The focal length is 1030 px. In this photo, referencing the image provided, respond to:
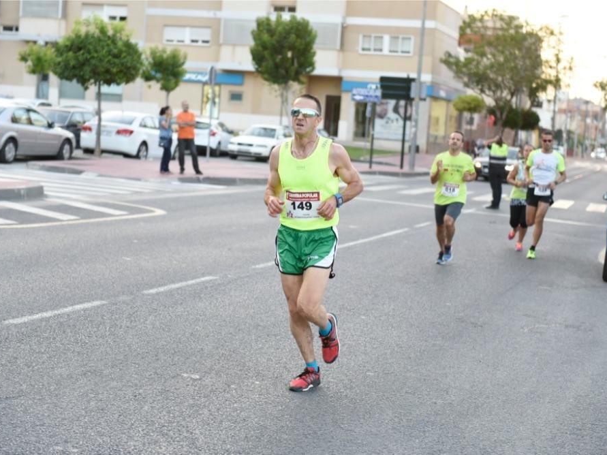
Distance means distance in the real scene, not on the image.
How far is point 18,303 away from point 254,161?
31805 mm

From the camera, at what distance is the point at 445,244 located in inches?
518

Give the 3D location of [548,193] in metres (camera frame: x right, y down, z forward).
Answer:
(3.45, -0.48, 14.48)

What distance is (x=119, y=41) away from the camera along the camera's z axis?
31.0m

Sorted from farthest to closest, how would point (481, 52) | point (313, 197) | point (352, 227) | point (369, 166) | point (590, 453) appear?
point (481, 52)
point (369, 166)
point (352, 227)
point (313, 197)
point (590, 453)

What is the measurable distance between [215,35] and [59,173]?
40404mm

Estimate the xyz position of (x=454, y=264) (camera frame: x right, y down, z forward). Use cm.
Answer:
(193, 47, 1311)

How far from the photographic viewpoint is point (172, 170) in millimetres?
27710

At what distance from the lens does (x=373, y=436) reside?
5.31 metres

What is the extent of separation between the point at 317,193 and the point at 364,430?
5.09ft

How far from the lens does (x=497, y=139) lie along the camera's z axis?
24.9 meters

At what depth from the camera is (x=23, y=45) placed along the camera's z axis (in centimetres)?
6530

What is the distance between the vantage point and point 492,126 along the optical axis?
7086cm

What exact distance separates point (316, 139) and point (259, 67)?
5022 centimetres

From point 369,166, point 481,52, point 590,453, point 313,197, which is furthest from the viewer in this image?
point 481,52

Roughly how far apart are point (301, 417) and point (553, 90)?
71.0 metres

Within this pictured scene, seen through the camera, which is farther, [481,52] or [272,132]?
[481,52]

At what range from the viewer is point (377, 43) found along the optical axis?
62.3m

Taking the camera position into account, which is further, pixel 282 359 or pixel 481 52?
pixel 481 52

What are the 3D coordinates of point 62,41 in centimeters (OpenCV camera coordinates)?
(-712, -548, 3045)

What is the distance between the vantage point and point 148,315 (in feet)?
26.8

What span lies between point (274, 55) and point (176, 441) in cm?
5086

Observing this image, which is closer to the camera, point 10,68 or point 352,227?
point 352,227
